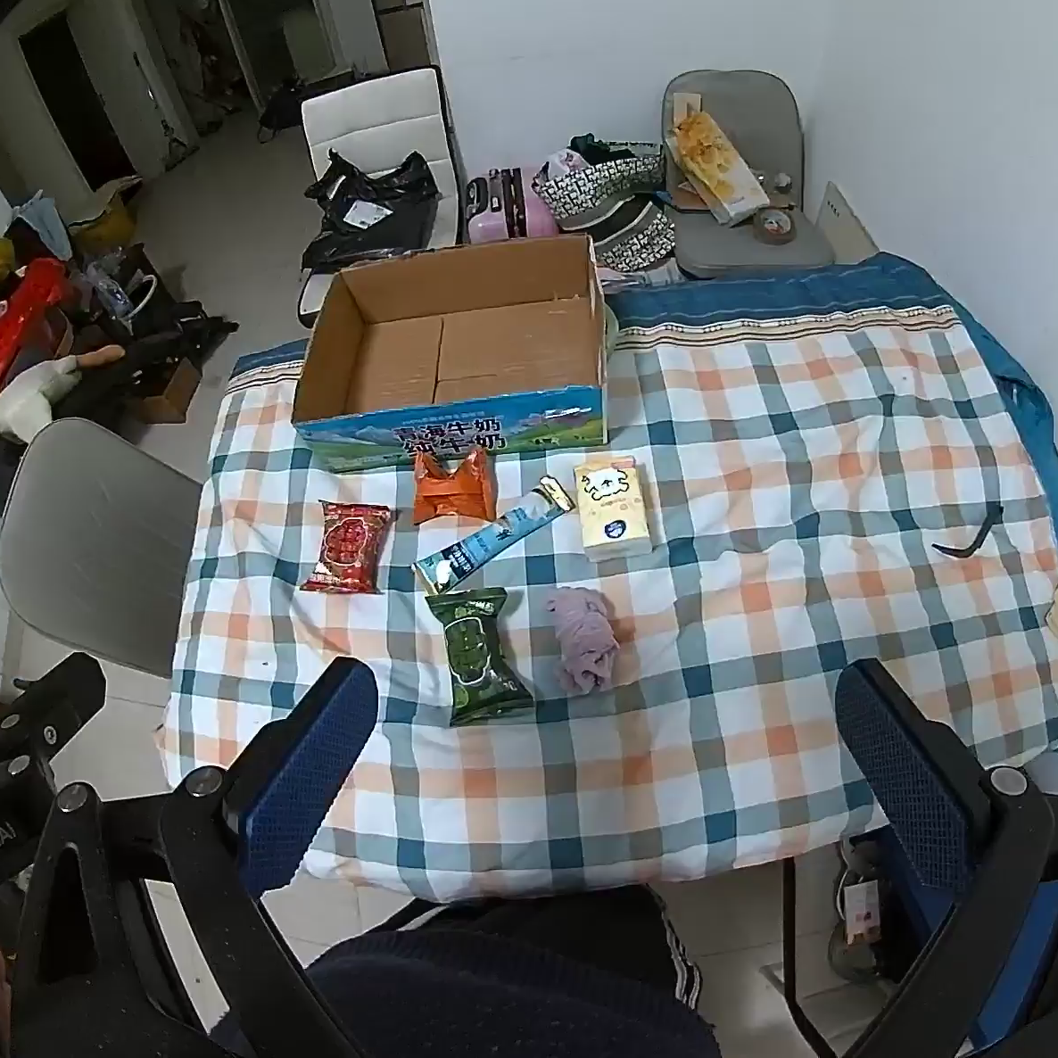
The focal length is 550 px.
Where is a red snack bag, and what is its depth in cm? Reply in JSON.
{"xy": [354, 528], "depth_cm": 52.8}
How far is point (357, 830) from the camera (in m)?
0.404
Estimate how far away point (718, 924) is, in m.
0.853
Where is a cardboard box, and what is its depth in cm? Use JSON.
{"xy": [449, 351], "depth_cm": 65.7}
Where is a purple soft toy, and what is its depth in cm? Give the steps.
Position in the image: (582, 613)
Endpoints: (576, 588), (594, 687)
Apparent span = sqrt((594 - 576)**2 + (687 - 588)**2) = 101 px
Real span ~ 9.4 cm
Distance from the camera = focal length * real span / apparent span = 550 * 9.4 / 101 = 51.2 cm
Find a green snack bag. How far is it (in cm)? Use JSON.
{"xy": [488, 689], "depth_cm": 44.9}
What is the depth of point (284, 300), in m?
1.759
